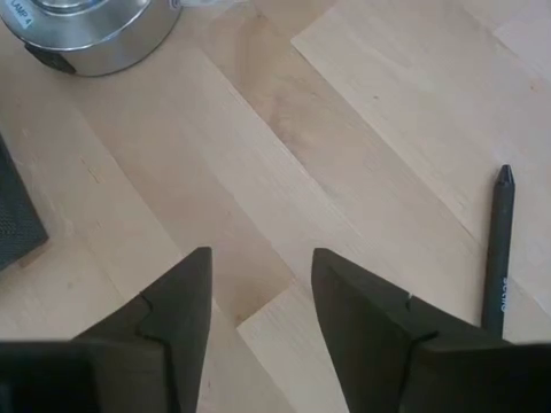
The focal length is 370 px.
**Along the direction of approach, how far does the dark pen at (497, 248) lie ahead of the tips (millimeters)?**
About 84 mm, forward only.

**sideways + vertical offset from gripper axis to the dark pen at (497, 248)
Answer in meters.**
Shift 0.13 m right and 0.04 m down.

